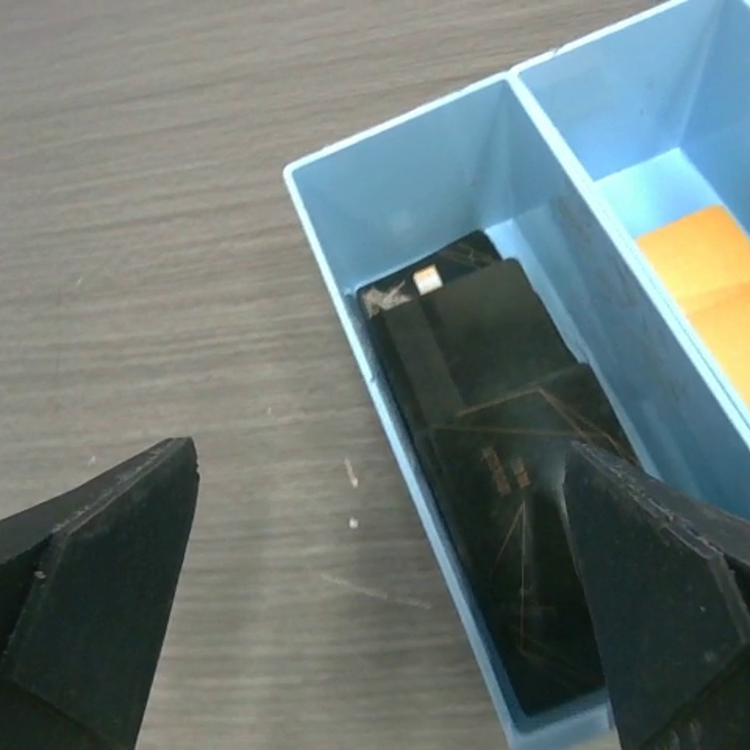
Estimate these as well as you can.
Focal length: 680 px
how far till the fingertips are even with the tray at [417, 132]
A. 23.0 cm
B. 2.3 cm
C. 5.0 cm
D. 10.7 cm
D
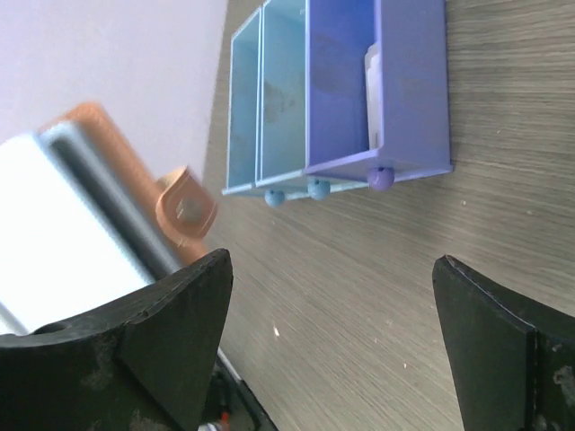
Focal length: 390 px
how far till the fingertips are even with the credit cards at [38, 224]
1.3 cm.
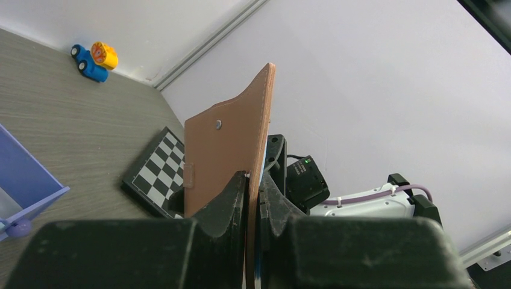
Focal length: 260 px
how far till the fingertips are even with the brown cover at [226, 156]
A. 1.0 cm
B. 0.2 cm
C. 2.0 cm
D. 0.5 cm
C
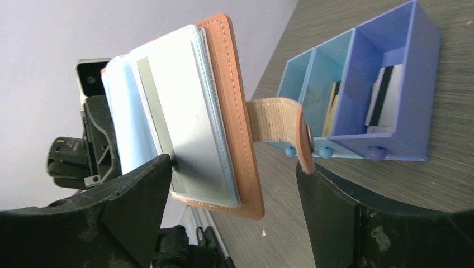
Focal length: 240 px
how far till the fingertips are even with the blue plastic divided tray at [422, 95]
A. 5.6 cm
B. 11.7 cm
B
